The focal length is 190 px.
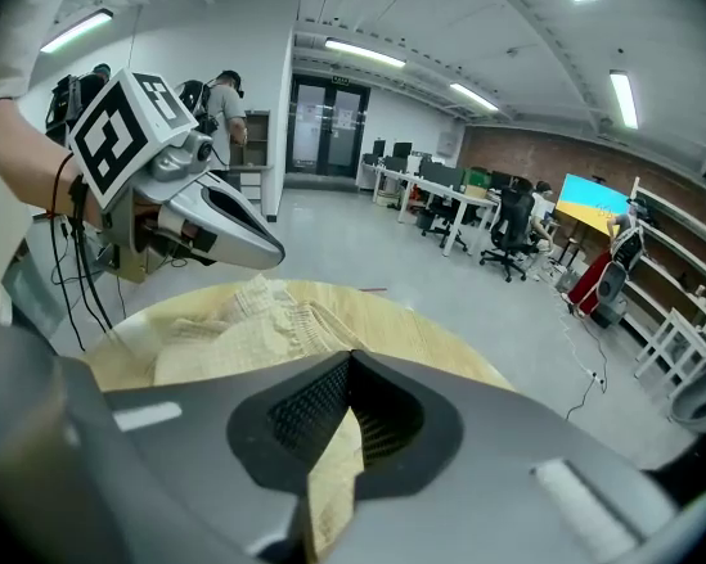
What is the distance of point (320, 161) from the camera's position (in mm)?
4278

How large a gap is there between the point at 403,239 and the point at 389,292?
1.19m

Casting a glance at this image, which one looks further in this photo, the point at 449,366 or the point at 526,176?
the point at 526,176

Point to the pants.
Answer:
(251,333)

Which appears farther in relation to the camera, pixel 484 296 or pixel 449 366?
pixel 484 296

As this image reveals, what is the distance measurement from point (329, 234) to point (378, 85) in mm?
3858

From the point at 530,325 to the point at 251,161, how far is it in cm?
318.5

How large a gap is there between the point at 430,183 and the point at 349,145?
10.255 feet

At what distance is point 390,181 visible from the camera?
3693 millimetres

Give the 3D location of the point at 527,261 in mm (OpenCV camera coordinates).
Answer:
(2439, -214, 2174)

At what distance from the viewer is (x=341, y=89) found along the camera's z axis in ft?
10.69

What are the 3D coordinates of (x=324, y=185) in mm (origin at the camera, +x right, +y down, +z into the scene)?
(-690, -2310, 4311)

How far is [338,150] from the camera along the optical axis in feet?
13.86

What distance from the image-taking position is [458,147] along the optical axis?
4552 mm

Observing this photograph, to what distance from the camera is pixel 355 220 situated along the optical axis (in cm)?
284.8

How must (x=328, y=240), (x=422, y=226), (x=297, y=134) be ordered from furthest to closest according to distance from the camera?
(x=297, y=134), (x=422, y=226), (x=328, y=240)

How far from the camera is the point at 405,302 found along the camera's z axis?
1487mm

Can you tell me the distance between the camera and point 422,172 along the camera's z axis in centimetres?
236.3
